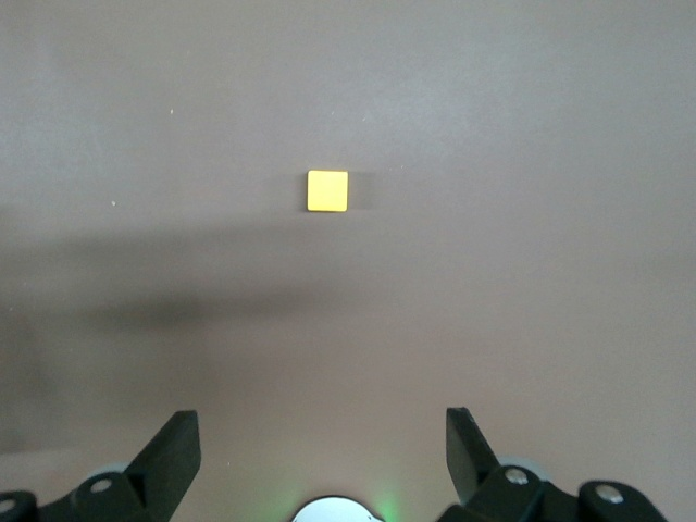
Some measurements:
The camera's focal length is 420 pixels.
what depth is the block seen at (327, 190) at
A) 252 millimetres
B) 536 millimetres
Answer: B
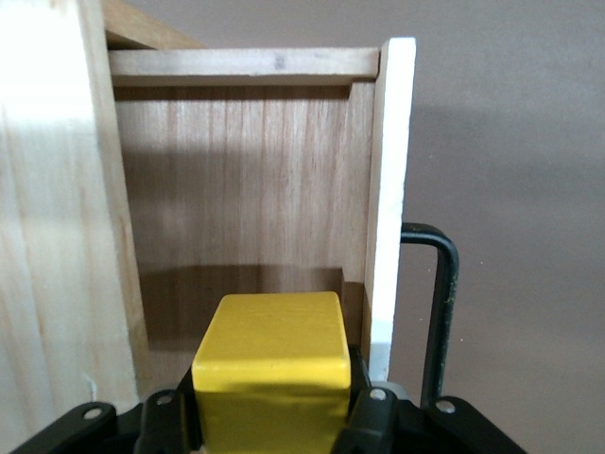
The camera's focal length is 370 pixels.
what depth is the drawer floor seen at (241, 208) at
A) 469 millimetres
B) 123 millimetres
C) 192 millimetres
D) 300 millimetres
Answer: C
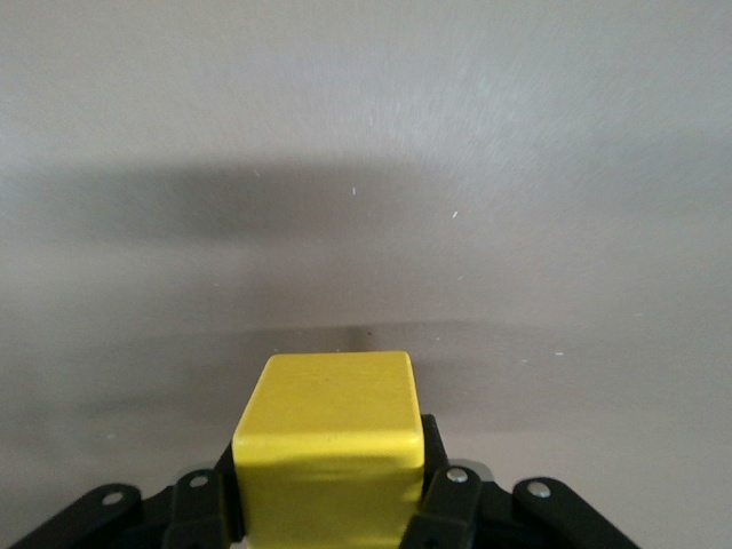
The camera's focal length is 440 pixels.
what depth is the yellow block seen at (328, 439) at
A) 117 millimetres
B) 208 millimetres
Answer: A
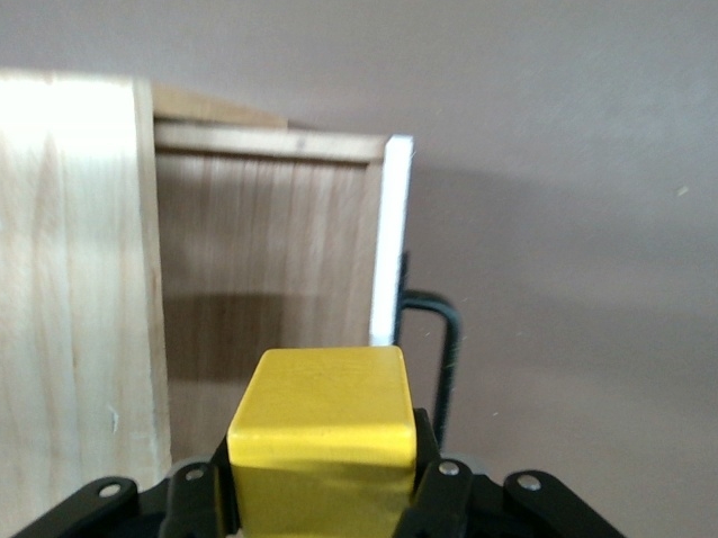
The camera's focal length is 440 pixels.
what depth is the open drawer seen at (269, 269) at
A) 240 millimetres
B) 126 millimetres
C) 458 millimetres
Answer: A
